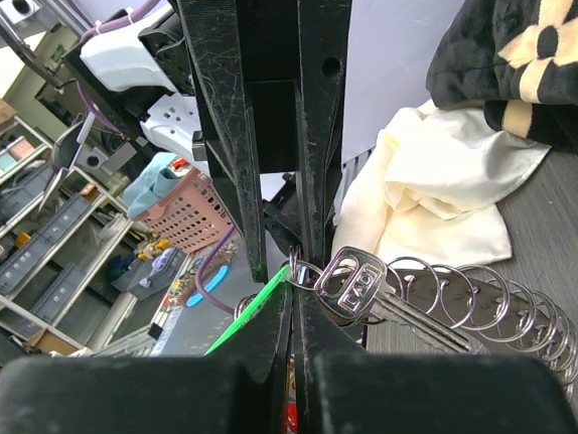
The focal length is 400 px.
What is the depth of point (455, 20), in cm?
47.4
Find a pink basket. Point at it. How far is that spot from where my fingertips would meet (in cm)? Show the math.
Where the fingertips would meet: pixel (292, 289), depth ≈ 14.9 cm
Pink basket: pixel (190, 218), depth ≈ 92.8 cm
Ahead = object depth − fingertip depth = 92.8 − 14.9 = 77.9 cm
Right of the fingertips ≈ -25.1 cm
Down from the fingertips ≈ -7.4 cm
Distance = √(ahead² + right² + down²) = √(77.9² + (-25.1)² + (-7.4)²) = 82.2 cm
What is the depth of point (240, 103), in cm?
15.4
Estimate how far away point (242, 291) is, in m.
0.72
